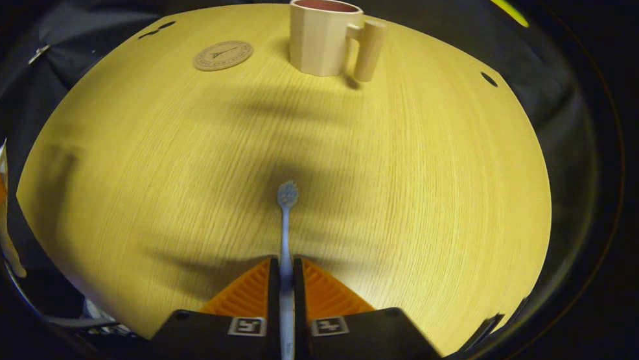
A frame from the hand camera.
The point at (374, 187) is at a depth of 17 centimetres.
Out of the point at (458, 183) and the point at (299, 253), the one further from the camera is the point at (458, 183).
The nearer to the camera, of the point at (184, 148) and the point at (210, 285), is the point at (210, 285).
